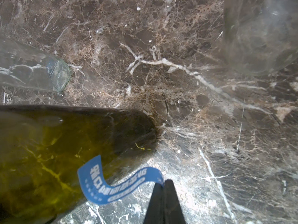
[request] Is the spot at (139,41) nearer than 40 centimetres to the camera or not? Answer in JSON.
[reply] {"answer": true}
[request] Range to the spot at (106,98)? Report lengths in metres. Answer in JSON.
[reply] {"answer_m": 0.247}
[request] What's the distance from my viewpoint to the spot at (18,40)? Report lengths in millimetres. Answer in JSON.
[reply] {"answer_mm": 374}
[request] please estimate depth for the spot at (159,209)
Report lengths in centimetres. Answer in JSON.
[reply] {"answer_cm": 7.0}
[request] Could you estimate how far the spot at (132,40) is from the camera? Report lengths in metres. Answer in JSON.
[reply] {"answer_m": 0.227}
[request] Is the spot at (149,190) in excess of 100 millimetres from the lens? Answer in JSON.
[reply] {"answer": true}
